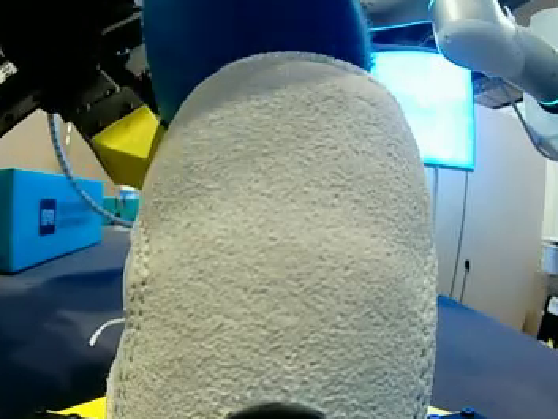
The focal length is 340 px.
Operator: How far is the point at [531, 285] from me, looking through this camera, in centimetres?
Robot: ~217.9 centimetres
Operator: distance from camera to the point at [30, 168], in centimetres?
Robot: ~217.1 centimetres
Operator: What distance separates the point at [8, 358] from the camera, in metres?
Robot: ~0.146 metres
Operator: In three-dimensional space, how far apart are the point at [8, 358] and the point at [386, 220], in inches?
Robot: ~9.0 inches
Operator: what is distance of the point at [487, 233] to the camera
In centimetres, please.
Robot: ~221.4 centimetres
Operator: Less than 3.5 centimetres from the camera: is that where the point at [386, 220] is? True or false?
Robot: False
